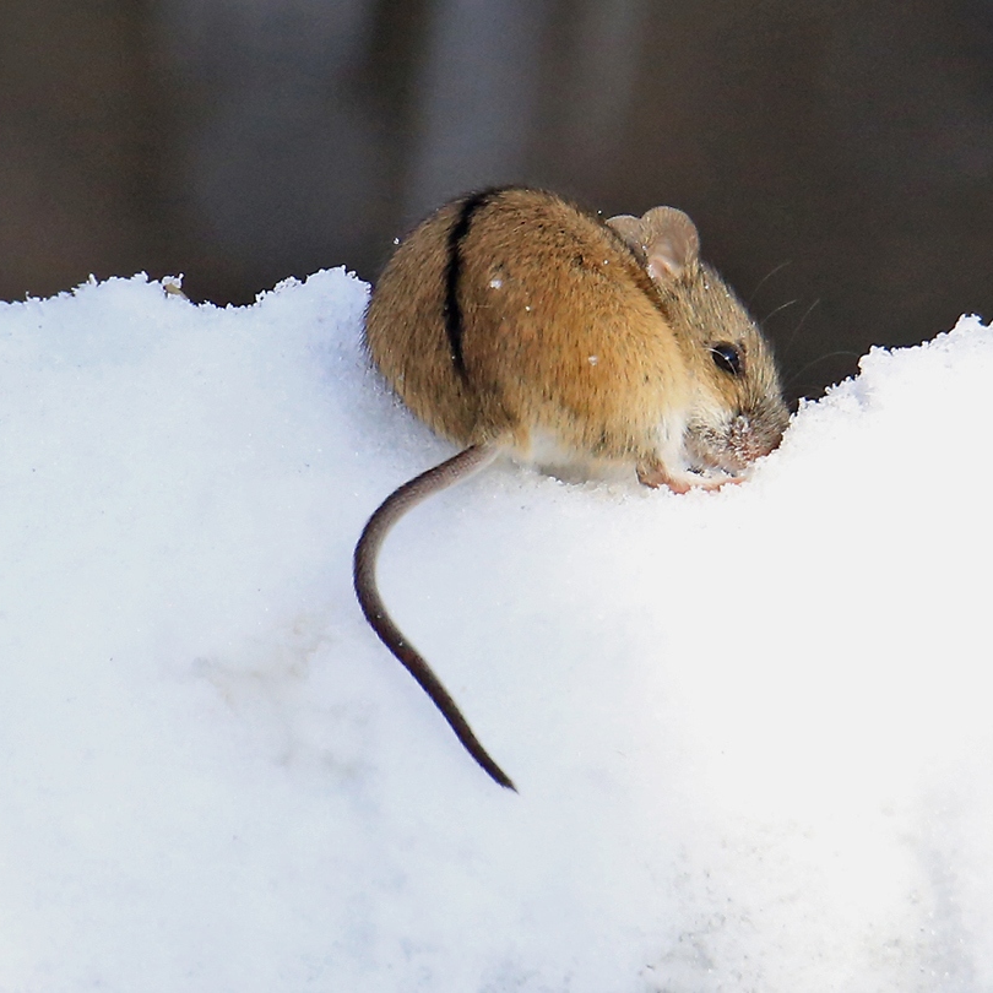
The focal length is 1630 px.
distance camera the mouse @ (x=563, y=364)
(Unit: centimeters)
28.5
